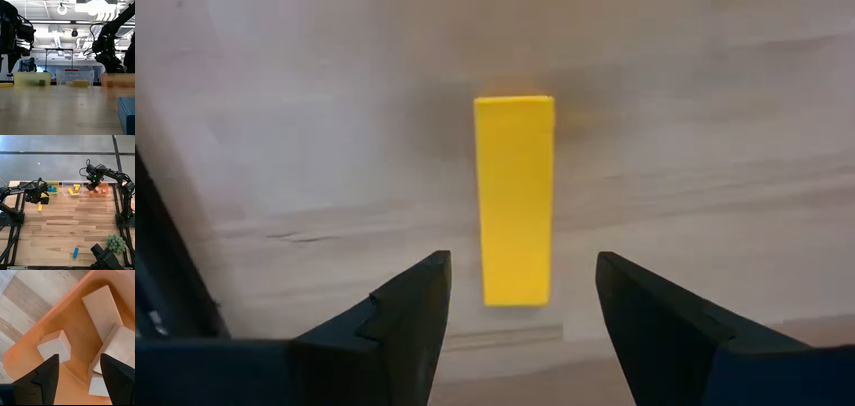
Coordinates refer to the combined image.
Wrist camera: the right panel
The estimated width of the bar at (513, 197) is 3cm.
